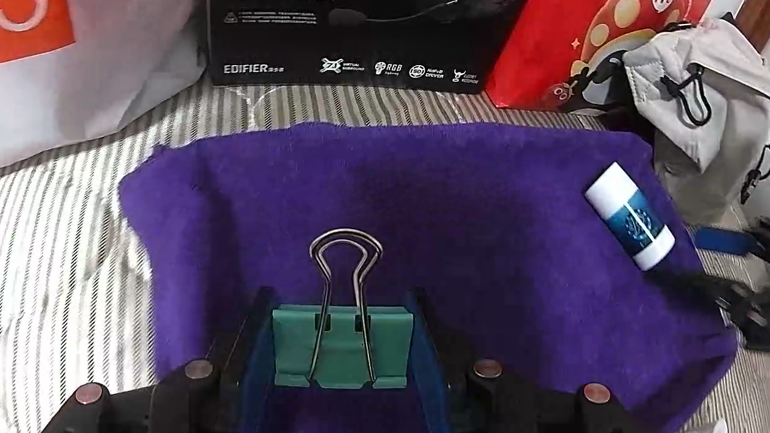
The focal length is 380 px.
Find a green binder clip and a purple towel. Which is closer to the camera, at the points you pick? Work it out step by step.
Green binder clip: at (332, 347), depth ≈ 10.3 cm
Purple towel: at (482, 216), depth ≈ 20.9 cm
Compare the depths: 10.3 < 20.9
Closer: green binder clip
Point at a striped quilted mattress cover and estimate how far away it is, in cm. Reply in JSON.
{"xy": [32, 277], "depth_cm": 14.7}
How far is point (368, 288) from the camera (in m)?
0.175
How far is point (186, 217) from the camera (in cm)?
14.5
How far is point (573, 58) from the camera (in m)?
0.235
